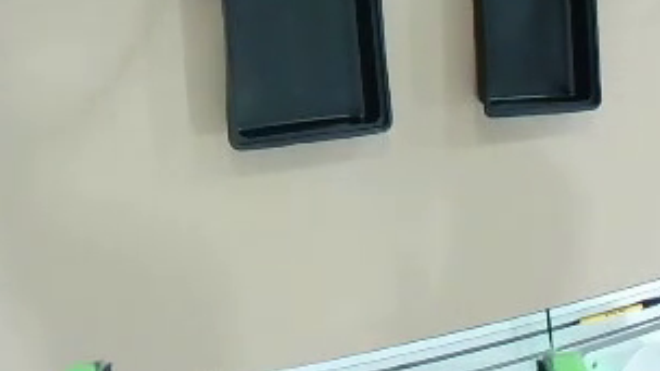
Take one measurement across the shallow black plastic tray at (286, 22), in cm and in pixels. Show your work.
True span ≈ 12.6 cm
Opposite edges: (227, 27), (381, 16)
Apparent span = sqrt((381 - 227)^2 + (27 - 16)^2) = 154 px
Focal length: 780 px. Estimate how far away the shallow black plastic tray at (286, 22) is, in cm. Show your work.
Distance from the camera = focal length * true span / apparent span = 780 * 12.6 / 154 = 63.8 cm
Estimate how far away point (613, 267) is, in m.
0.79
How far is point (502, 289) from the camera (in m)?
0.73
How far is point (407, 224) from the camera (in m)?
0.69
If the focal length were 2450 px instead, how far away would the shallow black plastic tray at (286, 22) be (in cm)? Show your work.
Distance from the camera = focal length * true span / apparent span = 2450 * 12.6 / 154 = 200.5 cm
